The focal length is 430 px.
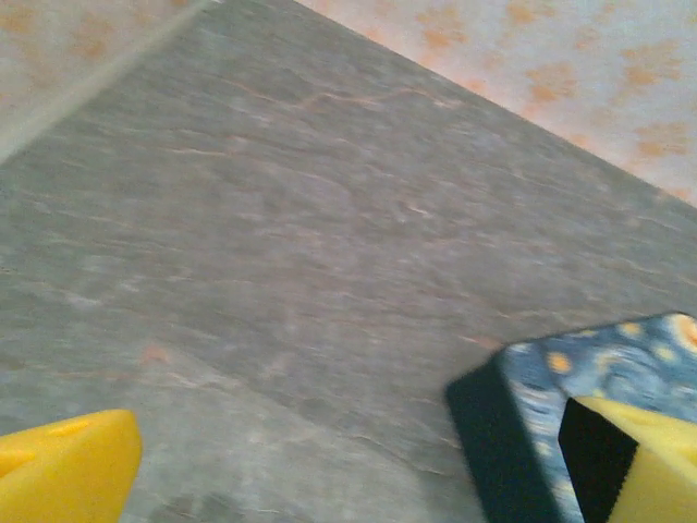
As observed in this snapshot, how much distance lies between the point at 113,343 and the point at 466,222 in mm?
298

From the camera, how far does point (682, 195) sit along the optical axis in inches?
20.09

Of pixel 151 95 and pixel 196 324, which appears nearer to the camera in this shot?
pixel 196 324

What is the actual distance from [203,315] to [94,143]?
0.557 feet

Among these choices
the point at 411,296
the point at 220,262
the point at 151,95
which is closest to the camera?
the point at 220,262

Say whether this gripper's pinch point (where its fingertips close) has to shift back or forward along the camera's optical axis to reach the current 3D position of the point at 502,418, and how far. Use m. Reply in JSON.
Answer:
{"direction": "forward", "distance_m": 0.147}

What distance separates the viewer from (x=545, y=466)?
0.215 meters

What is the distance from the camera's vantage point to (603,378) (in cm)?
24.9

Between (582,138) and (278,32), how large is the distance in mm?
377

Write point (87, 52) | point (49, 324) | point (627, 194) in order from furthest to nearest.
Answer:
1. point (627, 194)
2. point (87, 52)
3. point (49, 324)

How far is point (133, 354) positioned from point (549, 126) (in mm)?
505

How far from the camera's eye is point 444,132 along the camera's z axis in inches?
17.79

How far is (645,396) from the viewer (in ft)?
0.823

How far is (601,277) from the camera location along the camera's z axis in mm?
402

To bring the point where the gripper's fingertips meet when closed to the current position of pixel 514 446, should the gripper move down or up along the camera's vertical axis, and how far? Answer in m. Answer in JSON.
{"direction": "down", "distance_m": 0.066}

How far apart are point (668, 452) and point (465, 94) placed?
0.496 metres

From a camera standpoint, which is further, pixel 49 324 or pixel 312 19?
pixel 312 19

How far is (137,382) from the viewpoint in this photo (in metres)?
0.253

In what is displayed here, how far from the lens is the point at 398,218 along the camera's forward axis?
1.222ft

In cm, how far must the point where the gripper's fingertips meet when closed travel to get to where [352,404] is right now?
19.6

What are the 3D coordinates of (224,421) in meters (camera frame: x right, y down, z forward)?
(-0.071, 0.095, 0.255)

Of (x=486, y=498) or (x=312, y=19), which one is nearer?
(x=486, y=498)

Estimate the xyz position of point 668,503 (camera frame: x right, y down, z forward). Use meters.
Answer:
(0.049, 0.037, 0.065)

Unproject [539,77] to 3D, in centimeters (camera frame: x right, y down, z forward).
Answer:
(22.5, -21.1, 48.6)

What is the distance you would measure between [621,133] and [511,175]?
17.1 centimetres

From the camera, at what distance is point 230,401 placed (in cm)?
26.2

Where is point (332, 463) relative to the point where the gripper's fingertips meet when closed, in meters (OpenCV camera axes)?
(-0.008, 0.087, 0.165)
